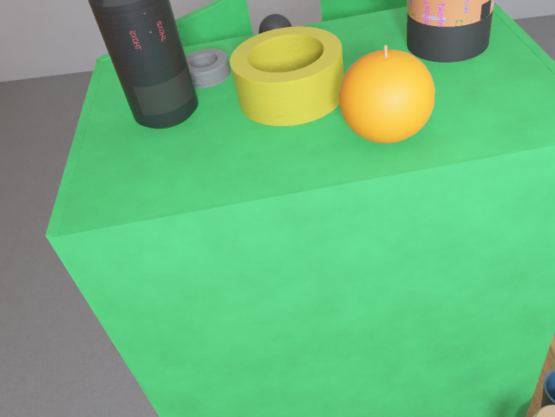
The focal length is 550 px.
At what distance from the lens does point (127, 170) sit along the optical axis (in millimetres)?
517

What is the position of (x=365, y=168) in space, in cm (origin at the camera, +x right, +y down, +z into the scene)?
(7.5, -3.4, 46.9)

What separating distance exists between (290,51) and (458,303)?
325 millimetres

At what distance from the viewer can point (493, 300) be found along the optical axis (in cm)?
59.3

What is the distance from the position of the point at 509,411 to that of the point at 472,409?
63mm

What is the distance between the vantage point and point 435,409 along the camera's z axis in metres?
0.750

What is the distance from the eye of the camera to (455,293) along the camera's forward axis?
22.72 inches

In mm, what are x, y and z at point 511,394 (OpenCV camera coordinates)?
(321, 256, 746)

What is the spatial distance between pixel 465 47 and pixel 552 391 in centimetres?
58.9

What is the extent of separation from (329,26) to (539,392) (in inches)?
26.63

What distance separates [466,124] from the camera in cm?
49.3

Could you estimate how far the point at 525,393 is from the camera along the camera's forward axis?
2.454 feet

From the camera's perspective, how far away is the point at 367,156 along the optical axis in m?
0.480

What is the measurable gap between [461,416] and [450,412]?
0.087ft

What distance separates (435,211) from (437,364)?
0.871ft

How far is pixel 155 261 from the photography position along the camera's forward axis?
0.496m

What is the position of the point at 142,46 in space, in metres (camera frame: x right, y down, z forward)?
(-0.120, -0.145, 0.494)

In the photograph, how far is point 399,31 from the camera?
2.095ft
